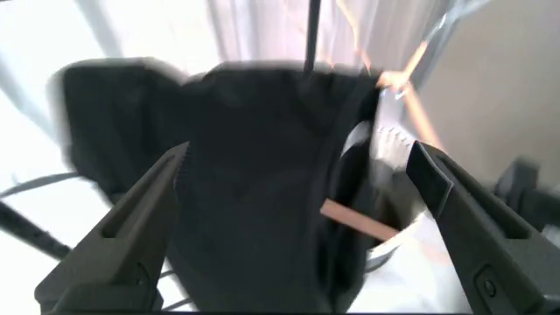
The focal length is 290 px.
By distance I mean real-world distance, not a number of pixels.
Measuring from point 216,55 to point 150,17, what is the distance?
12.57 inches

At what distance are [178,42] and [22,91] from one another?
2.177 ft

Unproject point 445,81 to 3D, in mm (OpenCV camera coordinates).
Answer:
(857, -399, 1454)

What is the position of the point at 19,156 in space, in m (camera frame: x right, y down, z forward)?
(-1.235, -0.015, 1.339)

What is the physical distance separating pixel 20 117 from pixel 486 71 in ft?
6.734

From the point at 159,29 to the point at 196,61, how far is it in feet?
0.705

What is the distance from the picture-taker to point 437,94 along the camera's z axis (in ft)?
4.984

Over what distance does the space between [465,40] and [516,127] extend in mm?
452

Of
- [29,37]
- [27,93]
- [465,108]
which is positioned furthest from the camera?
[465,108]

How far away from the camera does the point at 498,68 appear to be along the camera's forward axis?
1.216 metres

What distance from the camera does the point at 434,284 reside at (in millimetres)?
1156

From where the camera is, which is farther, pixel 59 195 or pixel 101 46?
pixel 59 195

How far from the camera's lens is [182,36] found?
1247 millimetres

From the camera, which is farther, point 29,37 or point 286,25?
point 286,25

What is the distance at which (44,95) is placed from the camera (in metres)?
1.204

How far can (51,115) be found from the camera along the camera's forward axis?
1265mm

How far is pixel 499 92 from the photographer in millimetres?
1235

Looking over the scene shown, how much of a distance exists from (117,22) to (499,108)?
5.420 feet

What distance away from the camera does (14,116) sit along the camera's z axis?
47.29 inches

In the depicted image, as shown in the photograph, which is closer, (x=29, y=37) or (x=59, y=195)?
(x=29, y=37)

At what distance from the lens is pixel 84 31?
42.83 inches

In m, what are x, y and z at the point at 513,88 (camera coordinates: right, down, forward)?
(0.980, -0.295, 1.181)

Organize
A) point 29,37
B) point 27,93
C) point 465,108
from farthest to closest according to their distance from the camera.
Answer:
point 465,108, point 27,93, point 29,37
